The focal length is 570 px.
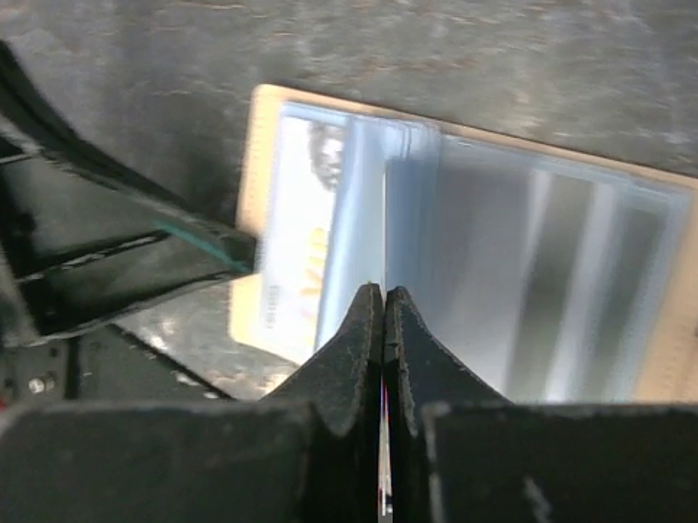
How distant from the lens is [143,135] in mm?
260

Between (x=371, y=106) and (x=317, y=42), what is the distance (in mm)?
32

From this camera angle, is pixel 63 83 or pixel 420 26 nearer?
pixel 420 26

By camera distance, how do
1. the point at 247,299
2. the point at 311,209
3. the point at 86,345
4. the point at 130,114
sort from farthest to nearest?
the point at 86,345 → the point at 130,114 → the point at 247,299 → the point at 311,209

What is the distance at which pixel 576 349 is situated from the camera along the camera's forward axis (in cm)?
17.0

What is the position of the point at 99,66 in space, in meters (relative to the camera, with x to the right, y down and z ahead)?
(-0.115, -0.091, 0.268)

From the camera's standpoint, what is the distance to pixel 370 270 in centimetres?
19.7

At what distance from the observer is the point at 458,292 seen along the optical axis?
0.187m

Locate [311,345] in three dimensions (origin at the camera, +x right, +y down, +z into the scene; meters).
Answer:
(-0.014, 0.031, 0.218)

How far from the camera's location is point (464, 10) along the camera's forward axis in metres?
0.169

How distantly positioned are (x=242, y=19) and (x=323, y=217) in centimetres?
8.5

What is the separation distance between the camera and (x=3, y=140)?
0.187m

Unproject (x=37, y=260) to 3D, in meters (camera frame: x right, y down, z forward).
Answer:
(-0.106, -0.001, 0.201)

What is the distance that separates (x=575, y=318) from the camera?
16.8cm

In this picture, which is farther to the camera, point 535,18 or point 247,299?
point 247,299

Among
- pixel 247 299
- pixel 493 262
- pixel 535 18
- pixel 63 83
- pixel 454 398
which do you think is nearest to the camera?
pixel 454 398

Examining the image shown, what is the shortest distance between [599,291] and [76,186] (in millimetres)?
173

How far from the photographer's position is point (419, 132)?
0.586 feet

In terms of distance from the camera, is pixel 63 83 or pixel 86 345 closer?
pixel 63 83

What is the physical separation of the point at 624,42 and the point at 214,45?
154 millimetres

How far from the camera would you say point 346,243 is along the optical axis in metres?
0.200

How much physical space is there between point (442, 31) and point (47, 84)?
217mm

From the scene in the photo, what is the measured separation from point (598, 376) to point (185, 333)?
0.181 m
